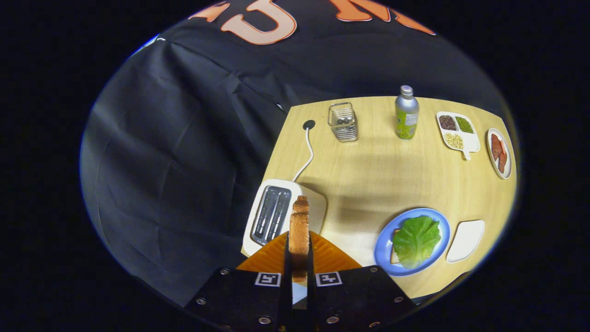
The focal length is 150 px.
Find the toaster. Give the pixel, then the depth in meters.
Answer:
[276,214], 0.295 meters

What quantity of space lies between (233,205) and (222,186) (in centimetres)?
14.1

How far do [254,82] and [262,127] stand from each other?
0.340 meters

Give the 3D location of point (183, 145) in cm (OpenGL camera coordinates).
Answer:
(-53.1, 13.8, -52.9)

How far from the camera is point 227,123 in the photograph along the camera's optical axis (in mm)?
761

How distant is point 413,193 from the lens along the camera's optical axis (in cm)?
30.1

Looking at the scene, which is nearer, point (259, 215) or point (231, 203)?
point (259, 215)

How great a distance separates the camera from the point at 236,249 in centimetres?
69.7

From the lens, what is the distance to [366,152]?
416mm

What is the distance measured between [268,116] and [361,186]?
0.786 meters

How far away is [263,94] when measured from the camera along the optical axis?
0.777m

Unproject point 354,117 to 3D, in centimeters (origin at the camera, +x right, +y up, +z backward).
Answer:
(15.6, 17.8, -39.0)

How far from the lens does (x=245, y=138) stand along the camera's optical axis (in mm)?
873

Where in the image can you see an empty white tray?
[465,239]

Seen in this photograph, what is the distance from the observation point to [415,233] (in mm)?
240

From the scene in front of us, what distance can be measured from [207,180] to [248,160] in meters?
0.308

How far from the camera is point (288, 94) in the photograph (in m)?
0.810

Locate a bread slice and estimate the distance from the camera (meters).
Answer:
(298, 232), 0.110 meters

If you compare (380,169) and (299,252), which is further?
(380,169)

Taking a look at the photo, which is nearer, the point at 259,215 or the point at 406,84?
the point at 259,215
